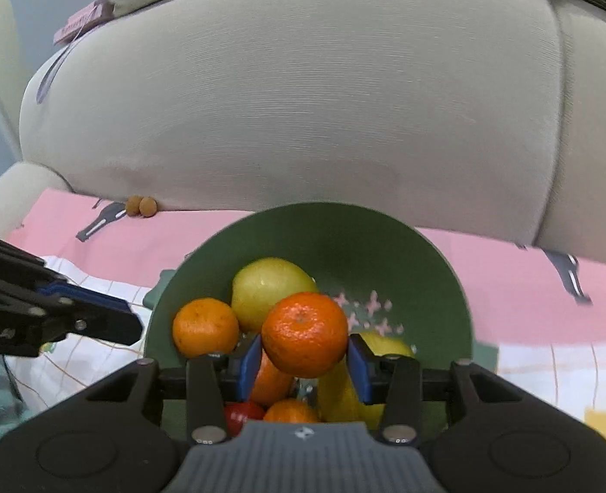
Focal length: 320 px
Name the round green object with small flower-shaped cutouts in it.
It is a colander.
What's the depth to point (x=377, y=283)?
9.7 inches
What depth does the camera see point (x=137, y=388) at?
2.7 inches
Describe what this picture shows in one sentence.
A black gripper holds an orange citrus fruit over a green colander of mixed fruit, in front of a light-colored sofa back.
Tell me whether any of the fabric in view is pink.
Yes, some is pink.
How much more remote from the camera is point (x=472, y=227) than point (x=468, y=78)?
2.4 inches
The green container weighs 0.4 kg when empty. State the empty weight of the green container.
0.4 kg
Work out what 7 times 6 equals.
Seven times six equals 42.
How far away does the green colander at pixel (x=396, y=249) sit from the point where this was shot?
8.8 inches
